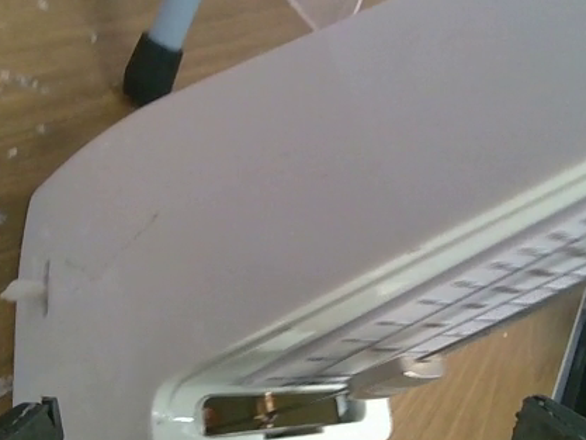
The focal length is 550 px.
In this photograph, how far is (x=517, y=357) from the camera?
37.9 cm

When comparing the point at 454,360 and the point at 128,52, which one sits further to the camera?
the point at 454,360

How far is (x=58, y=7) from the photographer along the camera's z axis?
8.56 inches

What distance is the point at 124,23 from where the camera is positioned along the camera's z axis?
9.43 inches

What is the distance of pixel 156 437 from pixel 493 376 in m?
0.29

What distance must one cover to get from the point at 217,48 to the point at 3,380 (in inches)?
7.37

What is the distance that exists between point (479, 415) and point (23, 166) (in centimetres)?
27.3

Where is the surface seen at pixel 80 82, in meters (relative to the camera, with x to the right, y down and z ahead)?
(-0.082, -0.053, 0.212)

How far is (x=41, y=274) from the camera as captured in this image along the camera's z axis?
15.1cm

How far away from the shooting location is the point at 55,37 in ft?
0.69

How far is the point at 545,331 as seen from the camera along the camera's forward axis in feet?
1.40

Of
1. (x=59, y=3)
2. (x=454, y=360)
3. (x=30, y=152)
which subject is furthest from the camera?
(x=454, y=360)

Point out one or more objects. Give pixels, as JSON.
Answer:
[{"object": "metronome", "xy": [297, 175]}]

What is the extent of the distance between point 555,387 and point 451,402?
0.15 metres

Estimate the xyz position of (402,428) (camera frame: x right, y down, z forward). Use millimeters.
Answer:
(53, 101, 265)

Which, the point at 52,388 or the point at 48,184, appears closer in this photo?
the point at 52,388

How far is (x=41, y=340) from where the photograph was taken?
14.2 cm

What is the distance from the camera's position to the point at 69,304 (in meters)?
0.14
